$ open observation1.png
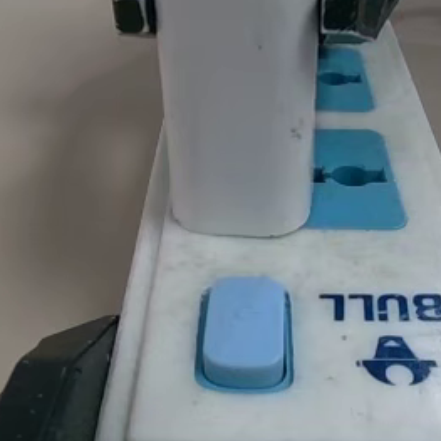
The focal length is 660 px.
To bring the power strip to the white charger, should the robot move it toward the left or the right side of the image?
Left.

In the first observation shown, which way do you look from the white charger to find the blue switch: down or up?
Down.

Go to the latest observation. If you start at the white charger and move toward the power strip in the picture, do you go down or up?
Down.

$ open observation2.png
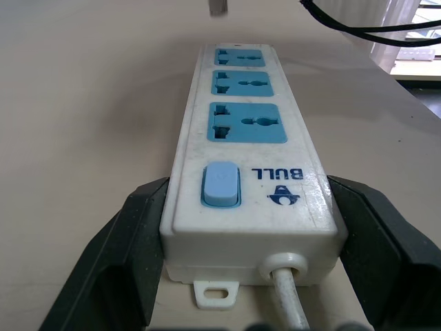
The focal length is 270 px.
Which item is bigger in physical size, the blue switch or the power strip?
The power strip.

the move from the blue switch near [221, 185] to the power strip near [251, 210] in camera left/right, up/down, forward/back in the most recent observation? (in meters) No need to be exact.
Right by 0.01 m; down by 0.01 m; back by 0.00 m.

